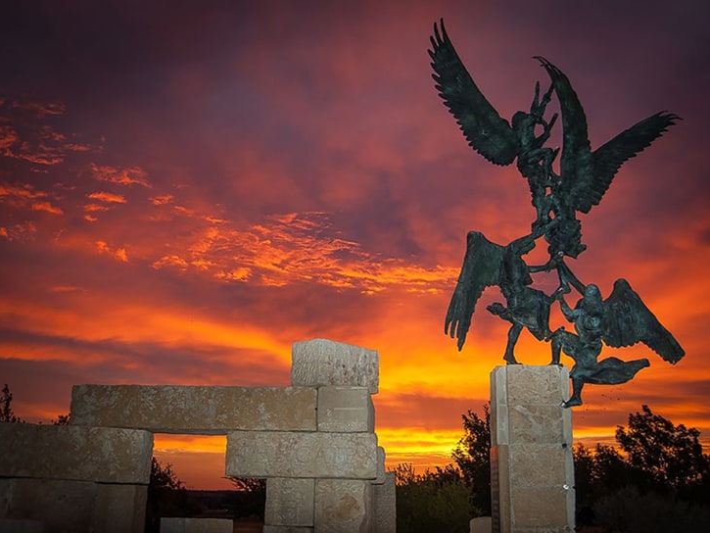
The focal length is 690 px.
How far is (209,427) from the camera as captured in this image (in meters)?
8.97

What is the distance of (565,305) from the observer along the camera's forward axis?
9.00m

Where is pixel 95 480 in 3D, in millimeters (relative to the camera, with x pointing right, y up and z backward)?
(-3371, -2780, -8963)

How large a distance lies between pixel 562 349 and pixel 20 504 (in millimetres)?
7236

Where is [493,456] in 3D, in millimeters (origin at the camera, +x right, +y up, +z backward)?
(1775, -2436, -8866)

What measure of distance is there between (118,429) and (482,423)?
20488 millimetres

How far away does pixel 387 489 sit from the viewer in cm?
1023

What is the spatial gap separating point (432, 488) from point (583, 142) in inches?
528

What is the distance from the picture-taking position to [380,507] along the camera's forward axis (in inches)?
398

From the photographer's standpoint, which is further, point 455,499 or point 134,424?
point 455,499

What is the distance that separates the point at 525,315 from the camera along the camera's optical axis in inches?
355

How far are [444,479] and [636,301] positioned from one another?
1603 centimetres

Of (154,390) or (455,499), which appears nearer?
(154,390)

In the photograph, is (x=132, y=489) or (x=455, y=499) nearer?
(x=132, y=489)

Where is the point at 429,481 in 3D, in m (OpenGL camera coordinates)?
(2.25, -6.51, -20.87)

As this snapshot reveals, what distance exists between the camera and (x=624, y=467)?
27476 mm

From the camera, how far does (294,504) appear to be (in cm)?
863

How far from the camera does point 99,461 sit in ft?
29.5

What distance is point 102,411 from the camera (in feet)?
30.3

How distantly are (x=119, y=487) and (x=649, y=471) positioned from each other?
23.8 m

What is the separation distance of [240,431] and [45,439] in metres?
2.58
